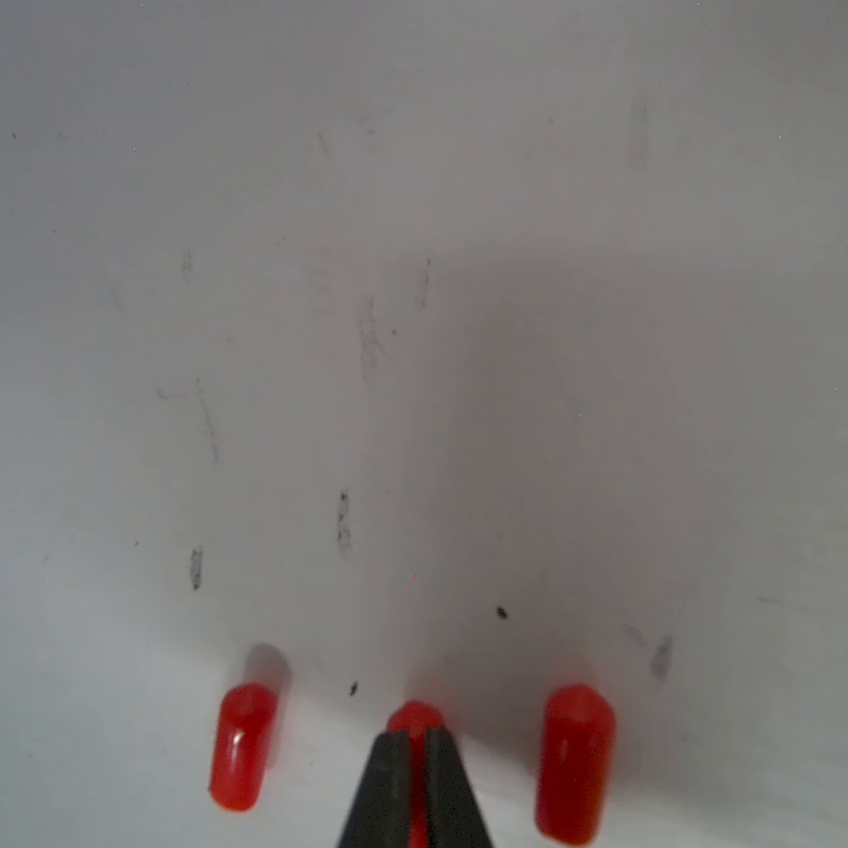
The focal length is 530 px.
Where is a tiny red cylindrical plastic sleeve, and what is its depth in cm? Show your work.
Position in the image: (577, 713)
Edges: (540, 761), (610, 768)
Apparent span = √((610 − 540)² + (768 − 761)²) = 70 px
Real span ≈ 1.1 cm
Distance from the camera = focal length × real span / apparent span = 530 × 1.1 / 70 = 8.3 cm
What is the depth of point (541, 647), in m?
0.10
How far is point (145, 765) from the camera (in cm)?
13.1
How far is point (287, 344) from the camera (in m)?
0.11
